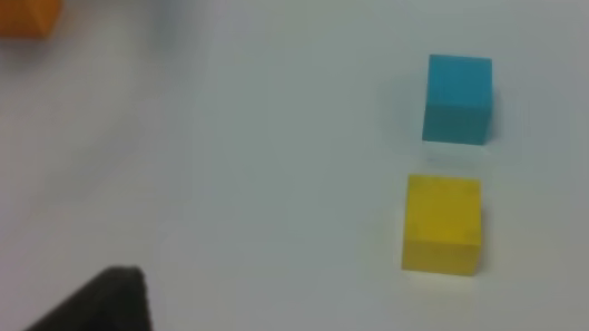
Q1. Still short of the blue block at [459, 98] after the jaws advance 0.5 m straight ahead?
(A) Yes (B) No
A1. B

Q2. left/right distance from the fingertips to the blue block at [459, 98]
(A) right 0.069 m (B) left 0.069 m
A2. A

